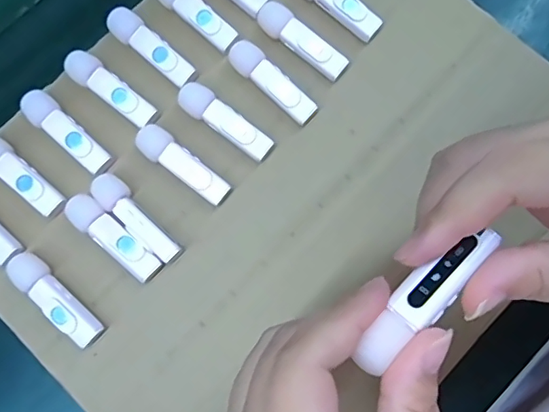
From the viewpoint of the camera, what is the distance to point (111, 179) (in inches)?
12.42

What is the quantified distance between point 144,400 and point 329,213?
0.504ft

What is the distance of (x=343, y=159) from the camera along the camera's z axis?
0.329 m

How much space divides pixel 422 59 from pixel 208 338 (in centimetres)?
22.2

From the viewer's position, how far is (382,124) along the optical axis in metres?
0.334

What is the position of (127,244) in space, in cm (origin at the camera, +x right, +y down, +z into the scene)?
(-8.5, 2.2, 30.5)

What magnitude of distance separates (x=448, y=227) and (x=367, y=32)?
19.8 centimetres

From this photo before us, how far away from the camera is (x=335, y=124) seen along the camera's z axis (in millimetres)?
332

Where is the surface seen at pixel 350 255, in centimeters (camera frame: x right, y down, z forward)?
(4.6, 3.0, 31.9)

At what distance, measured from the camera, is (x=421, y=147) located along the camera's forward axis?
1.082 ft

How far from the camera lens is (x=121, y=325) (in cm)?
31.0

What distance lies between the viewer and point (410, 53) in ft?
1.130

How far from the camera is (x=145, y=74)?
0.332 meters

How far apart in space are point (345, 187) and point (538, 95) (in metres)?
0.133

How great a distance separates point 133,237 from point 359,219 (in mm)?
135

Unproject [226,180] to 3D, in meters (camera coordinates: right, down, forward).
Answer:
(-0.029, -0.016, 0.324)

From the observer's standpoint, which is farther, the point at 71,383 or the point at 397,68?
the point at 397,68

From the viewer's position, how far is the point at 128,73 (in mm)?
332

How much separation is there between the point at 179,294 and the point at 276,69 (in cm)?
14.9
